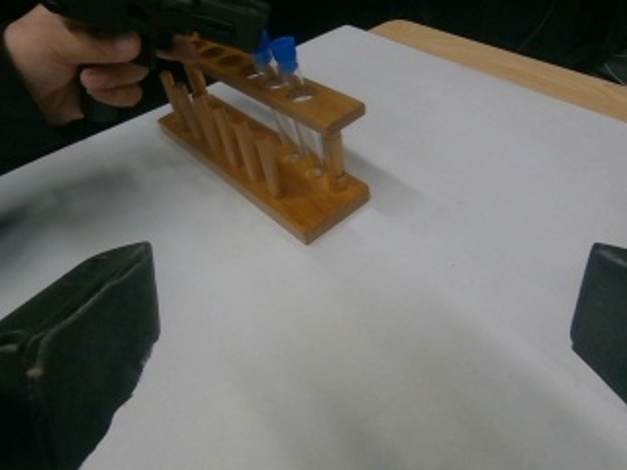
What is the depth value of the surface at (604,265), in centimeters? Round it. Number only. 8
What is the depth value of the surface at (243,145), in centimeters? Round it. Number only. 33
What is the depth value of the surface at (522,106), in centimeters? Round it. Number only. 40
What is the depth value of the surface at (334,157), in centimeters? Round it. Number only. 31
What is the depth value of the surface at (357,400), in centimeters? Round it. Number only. 23
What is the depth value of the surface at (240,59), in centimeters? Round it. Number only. 35
